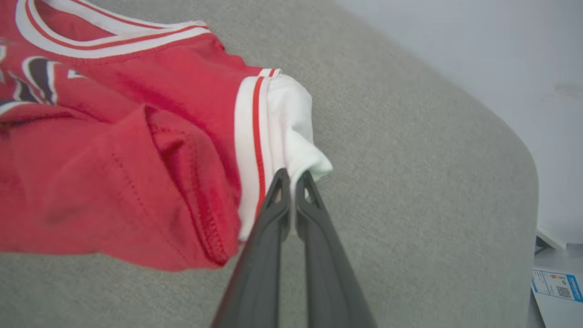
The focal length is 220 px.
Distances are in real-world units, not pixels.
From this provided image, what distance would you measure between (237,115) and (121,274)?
0.437 feet

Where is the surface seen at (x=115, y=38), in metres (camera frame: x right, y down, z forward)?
(-0.144, -0.101, 0.176)

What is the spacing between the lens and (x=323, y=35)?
0.247 meters

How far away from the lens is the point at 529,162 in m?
0.295

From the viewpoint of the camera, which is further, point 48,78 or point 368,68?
point 368,68

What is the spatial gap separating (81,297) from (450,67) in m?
0.580

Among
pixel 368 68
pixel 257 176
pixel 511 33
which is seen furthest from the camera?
pixel 511 33

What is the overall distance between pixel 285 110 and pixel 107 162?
0.106 m

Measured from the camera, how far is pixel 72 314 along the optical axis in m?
0.134

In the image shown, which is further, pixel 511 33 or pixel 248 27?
pixel 511 33

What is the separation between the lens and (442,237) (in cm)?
20.8

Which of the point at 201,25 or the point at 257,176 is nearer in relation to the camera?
the point at 257,176

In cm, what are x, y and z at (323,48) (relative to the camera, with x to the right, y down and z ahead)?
(3.6, -12.2, 24.0)

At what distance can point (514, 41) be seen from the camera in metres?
0.328

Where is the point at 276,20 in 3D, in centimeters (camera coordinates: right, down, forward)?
(-1.5, -15.0, 23.5)

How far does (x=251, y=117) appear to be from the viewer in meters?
0.151

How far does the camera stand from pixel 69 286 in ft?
0.448

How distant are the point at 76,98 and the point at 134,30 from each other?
3.12 inches

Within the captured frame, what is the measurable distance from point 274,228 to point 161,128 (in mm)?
105

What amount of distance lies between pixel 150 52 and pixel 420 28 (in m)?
0.428

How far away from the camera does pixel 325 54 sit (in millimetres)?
237

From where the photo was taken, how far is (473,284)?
20.4 cm

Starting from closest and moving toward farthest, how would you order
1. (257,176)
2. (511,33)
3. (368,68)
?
(257,176)
(368,68)
(511,33)
